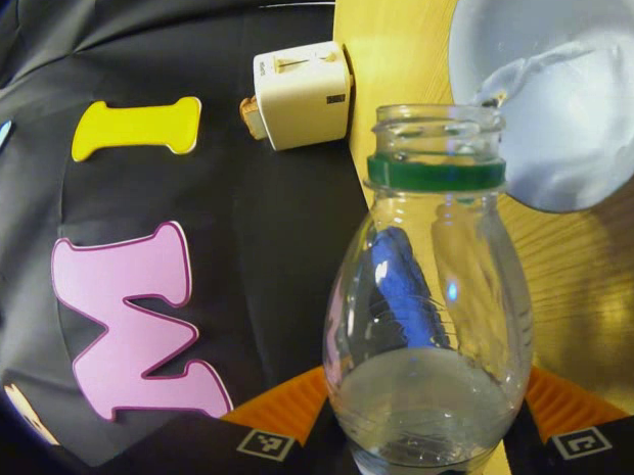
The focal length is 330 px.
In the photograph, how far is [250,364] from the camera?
0.450 metres

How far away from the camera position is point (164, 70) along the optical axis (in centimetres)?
52.6

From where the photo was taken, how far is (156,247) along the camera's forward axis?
507 mm

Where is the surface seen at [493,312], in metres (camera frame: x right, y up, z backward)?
(0.041, -0.021, -0.068)

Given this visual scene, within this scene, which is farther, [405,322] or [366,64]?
[366,64]

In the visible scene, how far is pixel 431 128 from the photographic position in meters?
0.066

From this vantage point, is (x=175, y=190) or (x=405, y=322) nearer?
(x=405, y=322)

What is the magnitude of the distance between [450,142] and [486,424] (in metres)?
0.086

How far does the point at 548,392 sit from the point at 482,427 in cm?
3.4

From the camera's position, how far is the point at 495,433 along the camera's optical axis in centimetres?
6.8

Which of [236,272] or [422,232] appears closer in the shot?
[422,232]

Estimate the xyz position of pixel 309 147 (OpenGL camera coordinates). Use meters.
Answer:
(-0.021, 0.189, -0.598)

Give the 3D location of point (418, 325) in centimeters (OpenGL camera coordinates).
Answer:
(2.3, -2.4, -7.2)

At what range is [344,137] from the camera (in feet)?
2.012

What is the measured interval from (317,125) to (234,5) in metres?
0.392

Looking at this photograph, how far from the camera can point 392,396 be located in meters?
0.075

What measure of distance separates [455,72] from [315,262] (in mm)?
454

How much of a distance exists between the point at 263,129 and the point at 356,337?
55.2cm

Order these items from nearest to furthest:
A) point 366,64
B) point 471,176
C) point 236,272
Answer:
point 471,176 → point 366,64 → point 236,272

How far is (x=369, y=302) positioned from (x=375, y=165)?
3.8 cm

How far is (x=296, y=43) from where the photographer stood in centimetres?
56.3

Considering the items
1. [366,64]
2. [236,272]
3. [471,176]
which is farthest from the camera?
[236,272]

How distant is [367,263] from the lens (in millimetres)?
78
